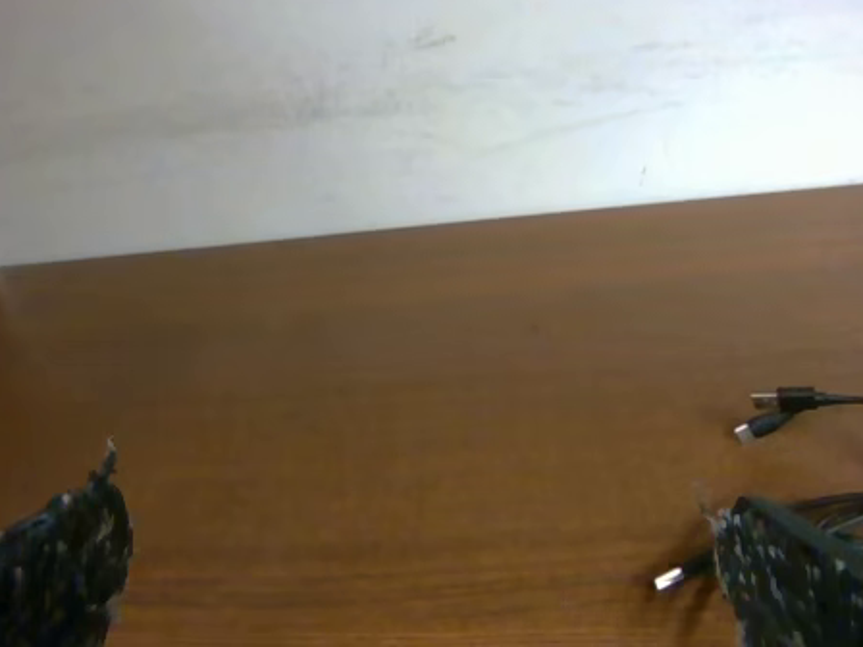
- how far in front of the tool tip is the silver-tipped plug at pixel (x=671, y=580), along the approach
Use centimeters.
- 11.2 cm
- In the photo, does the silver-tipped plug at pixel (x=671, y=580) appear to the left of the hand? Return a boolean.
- False
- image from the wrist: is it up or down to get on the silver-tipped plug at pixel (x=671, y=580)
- Down
